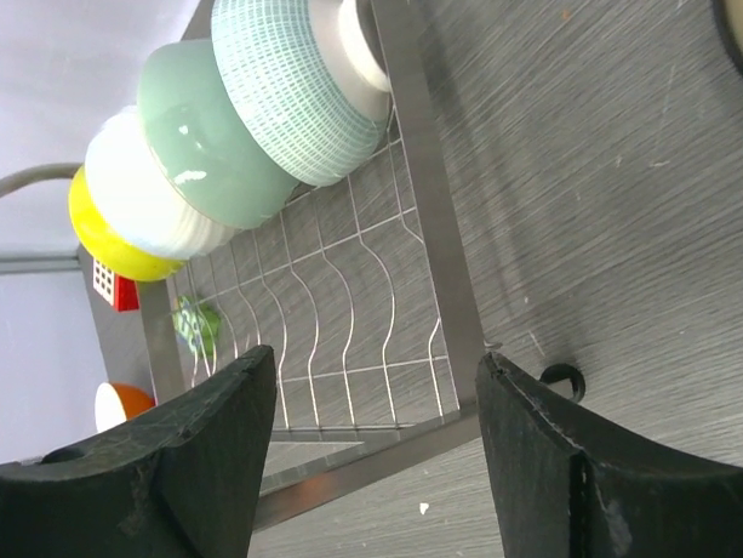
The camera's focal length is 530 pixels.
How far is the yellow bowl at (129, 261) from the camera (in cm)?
38.9
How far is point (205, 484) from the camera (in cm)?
9.0
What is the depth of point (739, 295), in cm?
22.2
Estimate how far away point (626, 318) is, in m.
0.257
